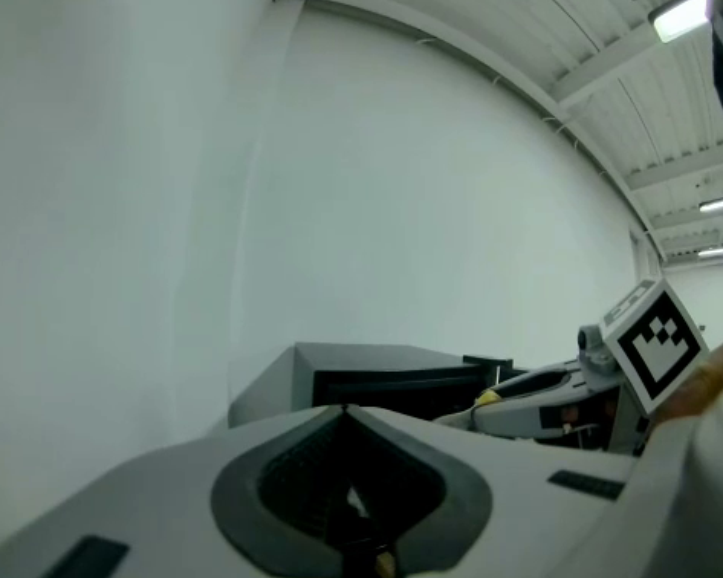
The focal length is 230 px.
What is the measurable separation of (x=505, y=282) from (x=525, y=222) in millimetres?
397

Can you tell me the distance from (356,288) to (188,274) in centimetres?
48.5

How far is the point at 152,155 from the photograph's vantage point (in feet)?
1.264

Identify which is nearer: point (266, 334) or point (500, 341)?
point (266, 334)

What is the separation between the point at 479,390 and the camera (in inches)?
17.06

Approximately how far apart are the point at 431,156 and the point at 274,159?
63.5 centimetres

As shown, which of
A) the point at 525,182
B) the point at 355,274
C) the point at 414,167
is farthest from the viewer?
the point at 525,182

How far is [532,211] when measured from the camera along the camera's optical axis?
1.119m

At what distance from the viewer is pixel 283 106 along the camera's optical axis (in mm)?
688

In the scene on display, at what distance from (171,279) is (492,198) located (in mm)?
1287

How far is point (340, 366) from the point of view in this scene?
14.31 inches

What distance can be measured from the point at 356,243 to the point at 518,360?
93.3cm

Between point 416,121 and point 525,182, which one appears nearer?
point 416,121

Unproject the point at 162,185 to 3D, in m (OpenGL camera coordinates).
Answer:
(-0.490, 0.267, -0.433)

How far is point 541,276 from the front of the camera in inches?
42.87

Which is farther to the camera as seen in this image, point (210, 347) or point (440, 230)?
point (440, 230)

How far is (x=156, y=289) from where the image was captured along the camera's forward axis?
0.439 m

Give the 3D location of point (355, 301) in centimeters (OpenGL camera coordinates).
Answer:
(-1.9, -4.1, -72.0)

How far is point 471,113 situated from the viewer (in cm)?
104.5

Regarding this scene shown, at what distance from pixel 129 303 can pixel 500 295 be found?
4.200 ft

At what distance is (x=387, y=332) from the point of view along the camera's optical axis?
74.9 centimetres

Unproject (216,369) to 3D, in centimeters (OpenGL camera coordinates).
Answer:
(-37.0, -20.7, -50.6)

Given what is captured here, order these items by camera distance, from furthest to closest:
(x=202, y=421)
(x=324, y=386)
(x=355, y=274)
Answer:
(x=355, y=274) → (x=202, y=421) → (x=324, y=386)
